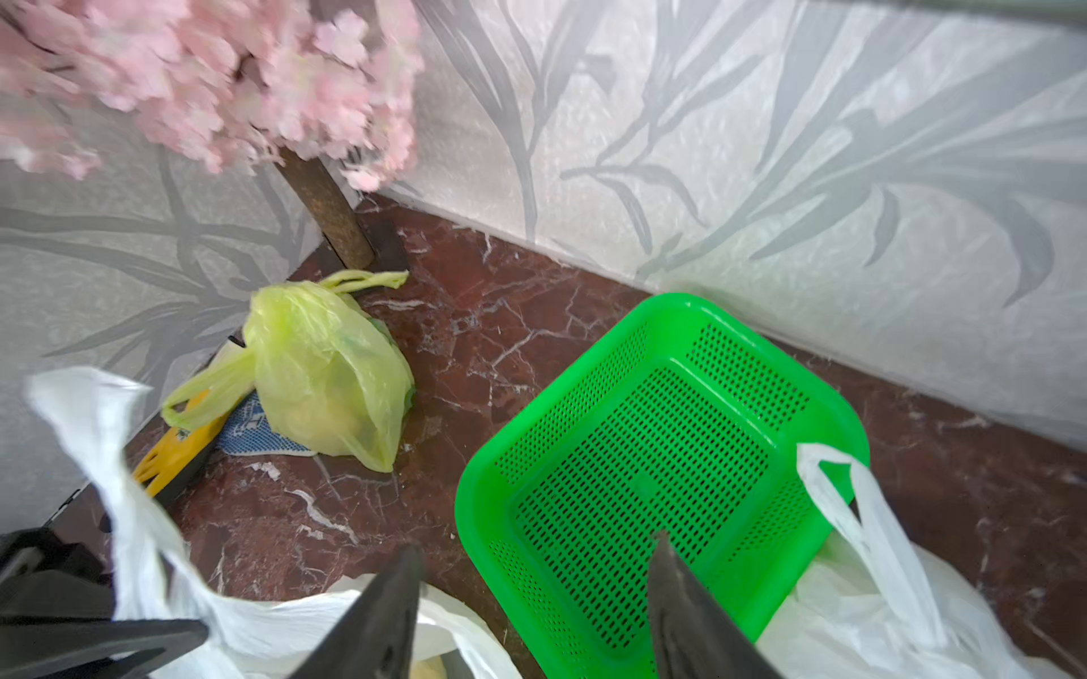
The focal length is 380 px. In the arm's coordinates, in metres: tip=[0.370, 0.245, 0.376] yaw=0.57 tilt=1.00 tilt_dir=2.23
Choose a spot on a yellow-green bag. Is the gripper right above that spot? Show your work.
Yellow-green bag: at (322, 361)
Going straight down, the gripper lands at: (574, 579)
Gap right in the image ~ -0.270 m
Gap up in the image ~ 0.192 m
Image right, in the arm's axes = (cos(yaw), sin(yaw)) = (cos(0.57), sin(0.57)) = (0.842, 0.540)
Image up, in the arm's axes = (-sin(yaw), cos(yaw)) = (-0.540, 0.842)
Move = gap right * image right + gap up * image up = -0.270 * (0.842, 0.540) + 0.192 * (-0.540, 0.842) = (-0.331, 0.016) m
Target = tip + move = (0.370, 0.245) + (-0.331, 0.016) = (0.039, 0.261) m
Length of the move = sqrt((-0.331)**2 + 0.016**2) = 0.331 m
Lined up (within 0.02 m)? 0.331 >= 0.02, so no
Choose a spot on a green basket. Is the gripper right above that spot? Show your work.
Green basket: at (658, 439)
Going straight down, the gripper lands at: (574, 579)
Gap right in the image ~ 0.111 m
Gap up in the image ~ 0.142 m
Image right, in the arm's axes = (cos(yaw), sin(yaw)) = (cos(0.57), sin(0.57)) = (0.842, 0.540)
Image up, in the arm's axes = (-sin(yaw), cos(yaw)) = (-0.540, 0.842)
Move = gap right * image right + gap up * image up = 0.111 * (0.842, 0.540) + 0.142 * (-0.540, 0.842) = (0.017, 0.180) m
Target = tip + move = (0.370, 0.245) + (0.017, 0.180) = (0.387, 0.425) m
Length of the move = sqrt(0.017**2 + 0.180**2) = 0.181 m
Lined up (within 0.02 m)? 0.181 >= 0.02, so no
